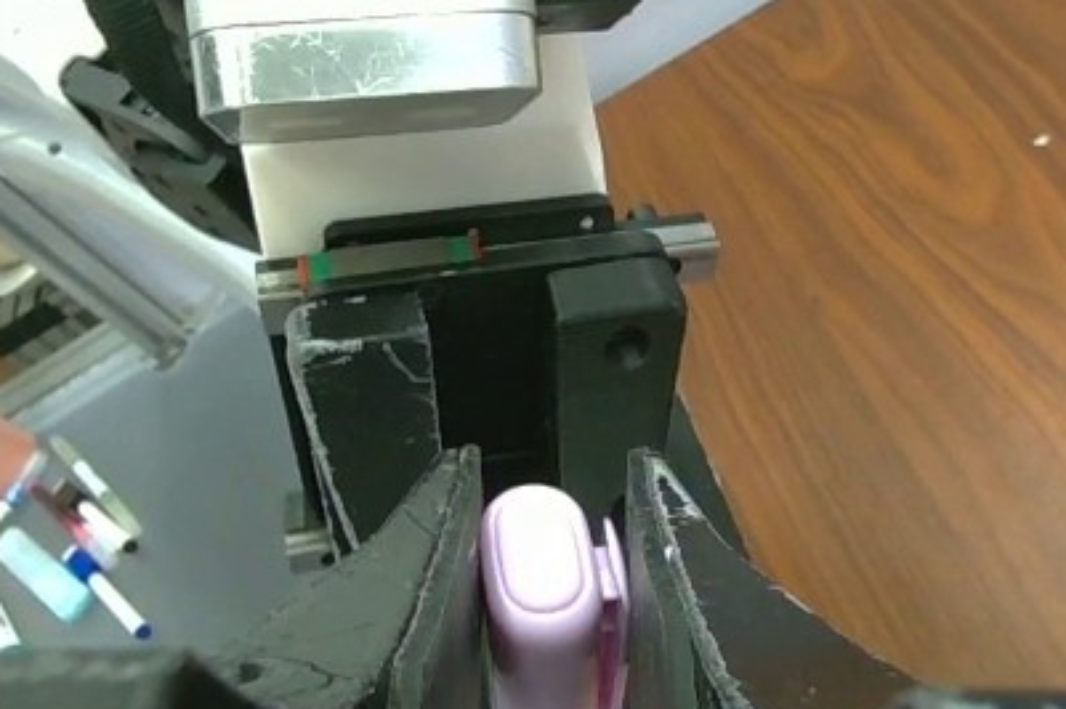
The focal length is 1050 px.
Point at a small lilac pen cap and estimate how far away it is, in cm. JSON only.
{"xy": [540, 574], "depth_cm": 12.0}
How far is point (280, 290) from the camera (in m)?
0.170
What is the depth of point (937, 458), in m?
0.447
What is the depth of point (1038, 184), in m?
0.500
